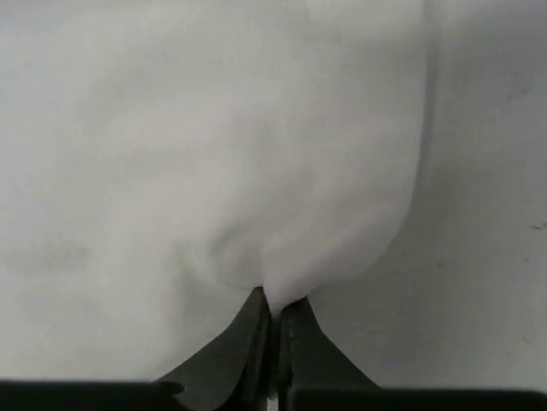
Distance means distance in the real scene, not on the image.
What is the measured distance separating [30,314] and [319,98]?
11.6cm

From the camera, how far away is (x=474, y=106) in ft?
0.399

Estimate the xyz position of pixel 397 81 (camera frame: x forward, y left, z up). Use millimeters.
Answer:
(122, -31, 31)

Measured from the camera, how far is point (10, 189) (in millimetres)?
146

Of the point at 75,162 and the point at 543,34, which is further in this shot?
the point at 75,162

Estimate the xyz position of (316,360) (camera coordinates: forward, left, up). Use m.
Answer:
(0.087, -0.008, -0.028)

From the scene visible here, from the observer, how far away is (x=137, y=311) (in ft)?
0.507

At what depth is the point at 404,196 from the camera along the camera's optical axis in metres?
0.130

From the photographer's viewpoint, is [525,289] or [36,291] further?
[36,291]

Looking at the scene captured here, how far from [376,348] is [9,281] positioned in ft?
0.388

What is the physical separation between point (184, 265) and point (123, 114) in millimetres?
45

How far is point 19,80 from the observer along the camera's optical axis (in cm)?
13.5

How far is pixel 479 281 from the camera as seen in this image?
0.447ft

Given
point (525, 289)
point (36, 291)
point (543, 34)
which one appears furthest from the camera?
point (36, 291)

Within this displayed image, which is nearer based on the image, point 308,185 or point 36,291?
point 308,185

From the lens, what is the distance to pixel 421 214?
0.132 meters

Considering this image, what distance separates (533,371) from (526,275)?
0.035 metres

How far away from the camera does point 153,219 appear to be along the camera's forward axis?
143mm

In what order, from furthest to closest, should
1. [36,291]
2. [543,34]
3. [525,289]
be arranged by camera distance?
[36,291], [525,289], [543,34]

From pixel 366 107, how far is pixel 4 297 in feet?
0.420

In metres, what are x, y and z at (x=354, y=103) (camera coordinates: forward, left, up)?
(0.124, -0.021, 0.026)

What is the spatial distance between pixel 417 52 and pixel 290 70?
0.031 metres

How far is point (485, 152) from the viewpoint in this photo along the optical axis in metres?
0.125
